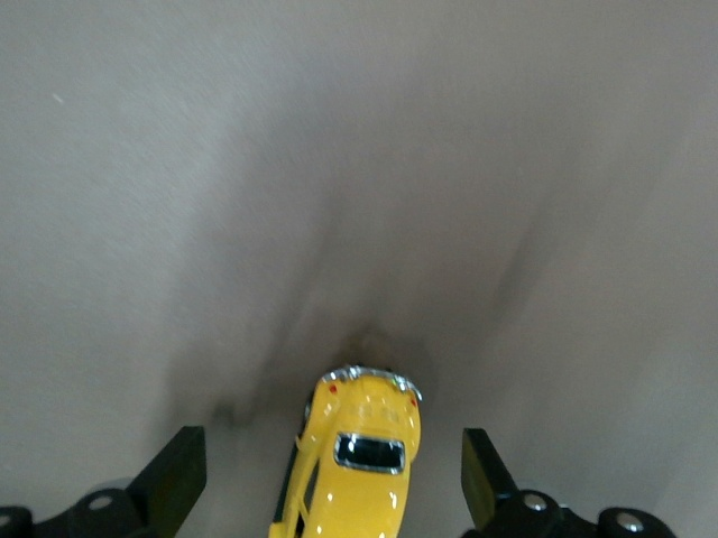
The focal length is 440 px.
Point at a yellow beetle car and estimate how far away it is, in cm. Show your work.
Pixel: (359, 460)
Endpoints: (295, 446), (409, 474)
Size in pixels = √((409 − 295)² + (474 − 446)²) = 117 px
Physical size ≈ 4.0 cm
Distance from the camera = focal length × physical size / size in pixels = 440 × 4.0 / 117 = 15.0 cm
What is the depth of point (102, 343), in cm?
14.8
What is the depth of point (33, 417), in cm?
15.0
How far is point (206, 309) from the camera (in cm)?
15.2
